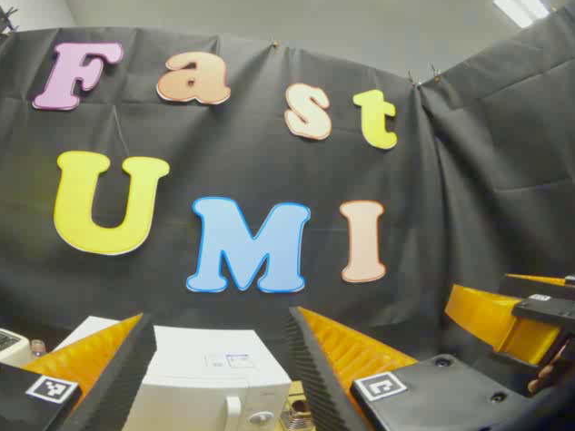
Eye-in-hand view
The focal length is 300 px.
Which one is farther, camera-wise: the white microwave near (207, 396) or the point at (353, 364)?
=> The white microwave near (207, 396).
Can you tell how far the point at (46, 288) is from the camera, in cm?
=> 57.7cm.
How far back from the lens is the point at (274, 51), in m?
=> 0.980m.
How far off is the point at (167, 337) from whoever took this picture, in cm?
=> 56.9cm.
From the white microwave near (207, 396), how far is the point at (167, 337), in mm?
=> 232mm.
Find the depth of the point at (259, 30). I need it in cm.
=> 194.7cm.
